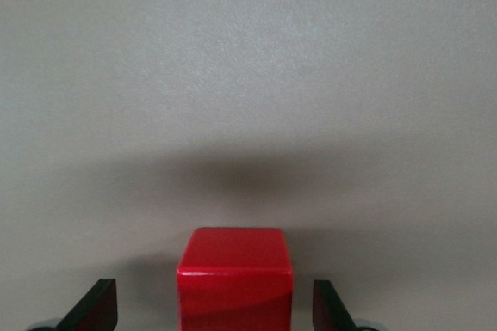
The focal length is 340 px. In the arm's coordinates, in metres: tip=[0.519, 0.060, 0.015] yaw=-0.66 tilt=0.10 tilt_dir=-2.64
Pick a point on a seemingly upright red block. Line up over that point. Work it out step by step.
Seemingly upright red block: pixel (234, 295)
Where the gripper would land: (216, 287)
Offset right in the picture ≈ 0.011 m
Offset up in the picture ≈ 0.014 m, after correcting for the viewing angle (in raw pixels, the point is below the landing spot)
Picture right, in the arm's axes = (cos(yaw), sin(yaw)) = (cos(-0.66), sin(-0.66)) = (0.790, -0.613)
Picture up, in the arm's axes = (-sin(yaw), cos(yaw)) = (0.613, 0.790)
Move = offset right × picture right + offset up × picture up = 0.011 × (0.790, -0.613) + 0.014 × (0.613, 0.790) = (0.017, 0.004) m
Goal = tip + move = (0.519, 0.060) + (0.017, 0.004) = (0.536, 0.064) m
Length of the move = √(0.017² + 0.004²) = 0.017 m
Already lined up (within 0.02 m)? 0.017 < 0.02, so yes
